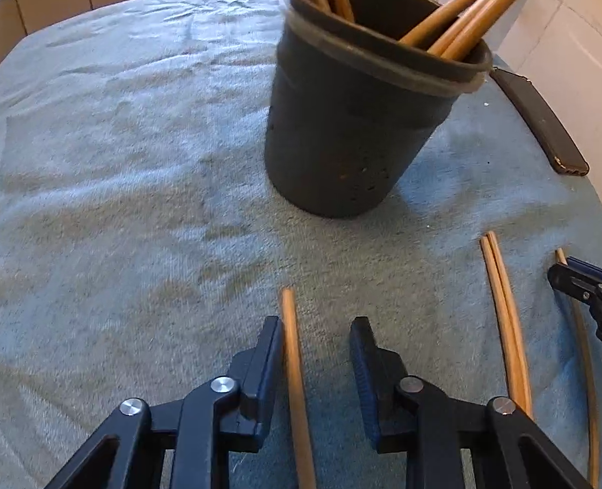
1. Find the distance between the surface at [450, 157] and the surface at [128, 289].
Approximately 21.5 cm.
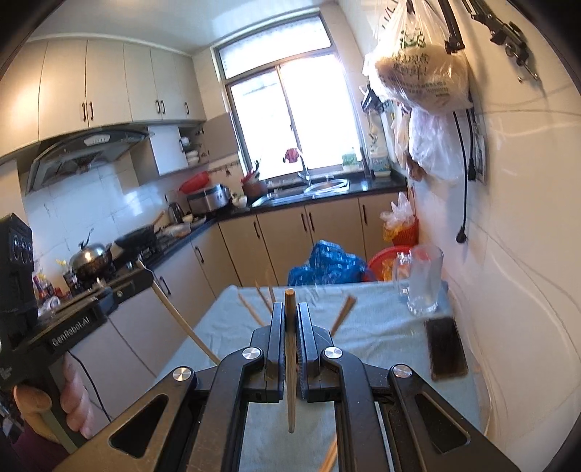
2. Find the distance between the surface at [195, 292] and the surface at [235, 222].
Approximately 62.0 cm.
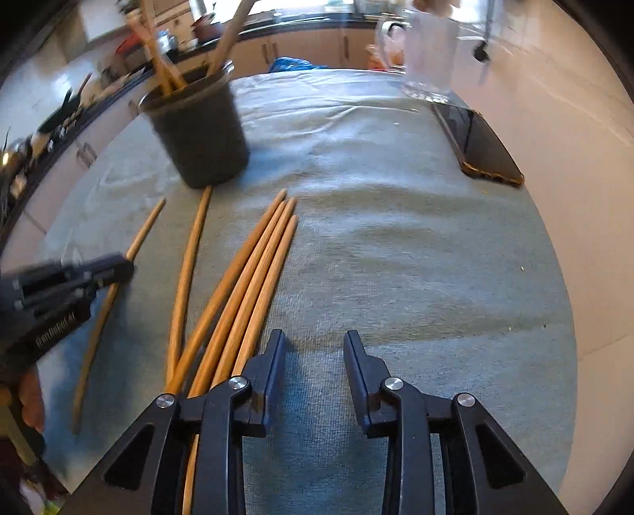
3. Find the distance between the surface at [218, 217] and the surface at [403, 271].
Approximately 14.2 cm.
